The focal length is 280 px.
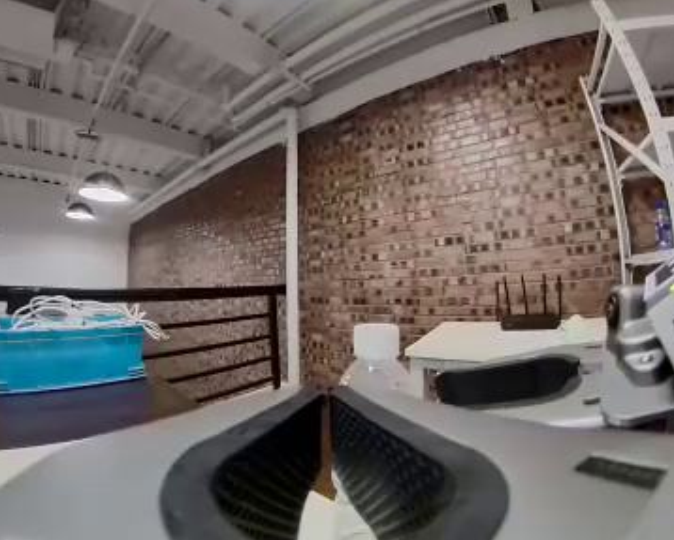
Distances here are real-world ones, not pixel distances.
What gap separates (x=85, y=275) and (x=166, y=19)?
4.328m

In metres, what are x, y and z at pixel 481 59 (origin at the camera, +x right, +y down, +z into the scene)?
(0.939, -1.297, 1.428)

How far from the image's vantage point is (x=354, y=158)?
6.453 ft

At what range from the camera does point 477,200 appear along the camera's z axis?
151.5 cm

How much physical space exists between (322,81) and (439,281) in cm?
178.8

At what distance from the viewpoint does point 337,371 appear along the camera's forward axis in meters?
1.993

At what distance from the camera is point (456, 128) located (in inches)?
61.55

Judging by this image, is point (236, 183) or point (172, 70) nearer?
point (172, 70)

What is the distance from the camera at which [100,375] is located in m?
0.531

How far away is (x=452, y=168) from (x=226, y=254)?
2.247 metres

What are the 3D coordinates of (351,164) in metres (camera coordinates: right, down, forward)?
(0.112, -0.770, 1.989)

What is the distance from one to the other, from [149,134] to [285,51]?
183.4 cm

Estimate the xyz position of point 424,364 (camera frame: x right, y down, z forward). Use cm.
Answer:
(30.2, 32.4, 94.6)

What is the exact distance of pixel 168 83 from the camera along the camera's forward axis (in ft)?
6.093

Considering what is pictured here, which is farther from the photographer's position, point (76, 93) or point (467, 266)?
point (76, 93)

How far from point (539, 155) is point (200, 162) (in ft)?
10.584

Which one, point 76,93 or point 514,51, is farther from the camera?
point 76,93

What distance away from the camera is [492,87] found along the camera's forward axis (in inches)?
56.05

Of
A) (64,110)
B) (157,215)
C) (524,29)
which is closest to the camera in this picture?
(524,29)

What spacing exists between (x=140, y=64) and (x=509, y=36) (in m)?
2.717

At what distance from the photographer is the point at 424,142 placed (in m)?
1.680

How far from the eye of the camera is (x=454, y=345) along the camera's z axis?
1011 millimetres

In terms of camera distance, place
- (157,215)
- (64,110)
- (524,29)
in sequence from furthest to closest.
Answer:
(157,215) → (64,110) → (524,29)
